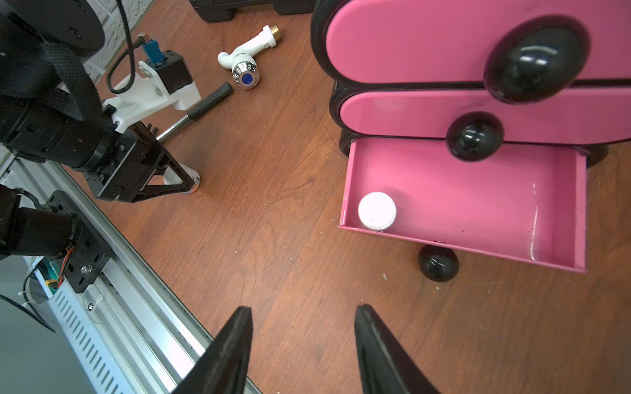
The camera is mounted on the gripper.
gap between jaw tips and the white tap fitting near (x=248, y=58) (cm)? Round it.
34 centimetres

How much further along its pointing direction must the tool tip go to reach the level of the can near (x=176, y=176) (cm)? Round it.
20 centimetres

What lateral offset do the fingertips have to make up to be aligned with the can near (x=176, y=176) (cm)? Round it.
left: 17 centimetres

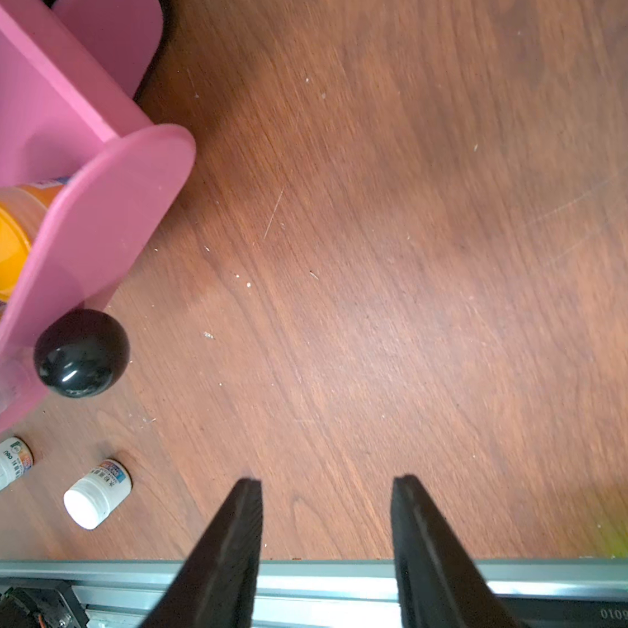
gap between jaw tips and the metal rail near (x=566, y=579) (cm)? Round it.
17 centimetres

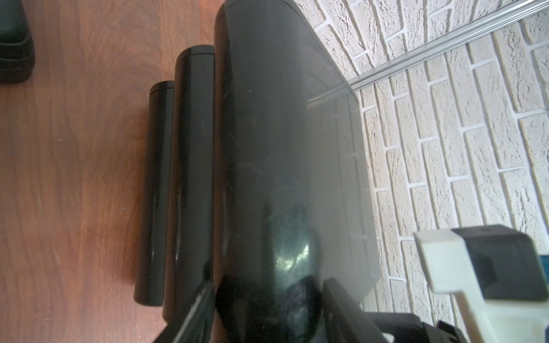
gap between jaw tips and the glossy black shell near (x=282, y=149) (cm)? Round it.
6 centimetres

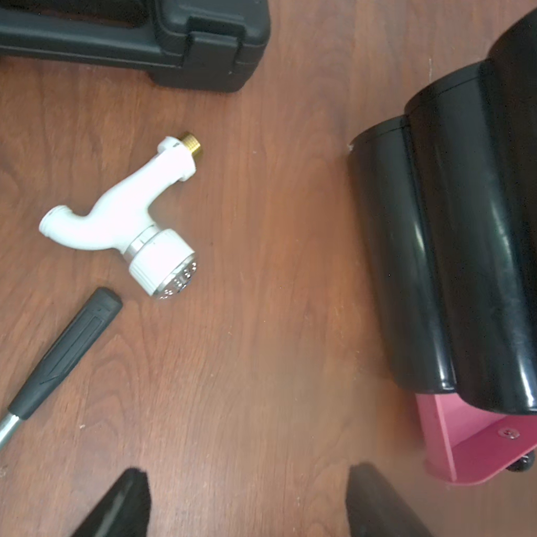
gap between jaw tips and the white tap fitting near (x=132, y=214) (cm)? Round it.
16 centimetres

